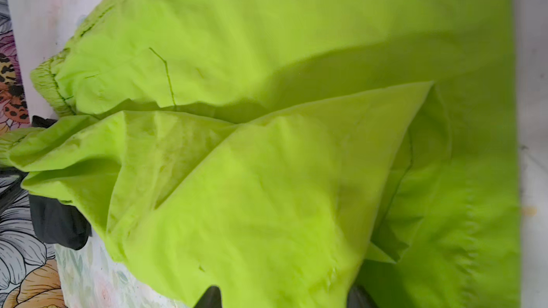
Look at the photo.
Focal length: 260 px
Question: does the green cloth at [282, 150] fall within 34mm of gripper tips
Reply YES or NO.
Answer: NO

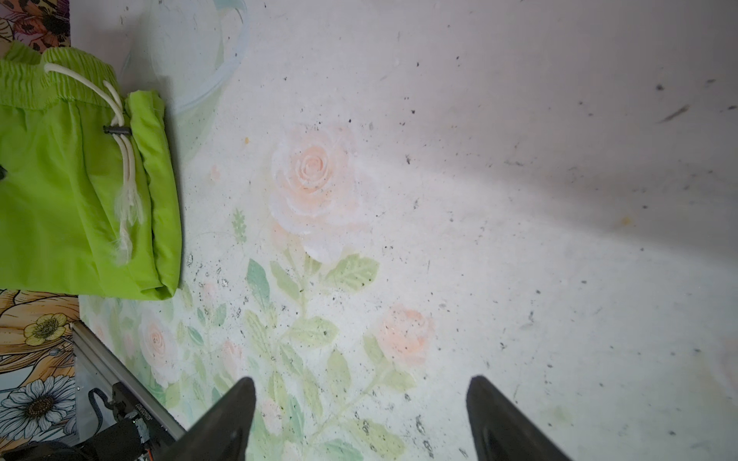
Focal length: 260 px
Question: does the green cloth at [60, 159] fall within 600mm of gripper tips
Reply YES or NO.
Answer: YES

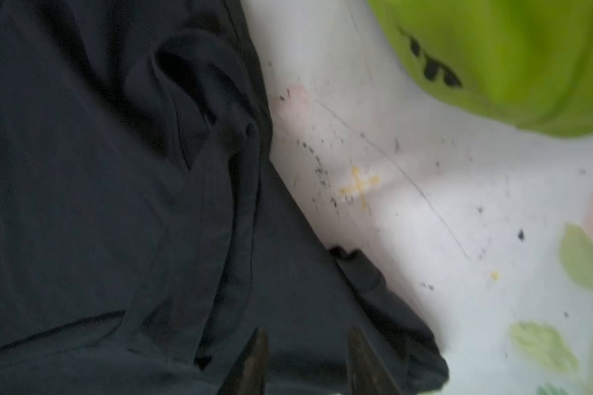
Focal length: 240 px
Question: does the cloth at [144, 246] fall within 100mm of gripper tips
Reply YES or NO.
Answer: NO

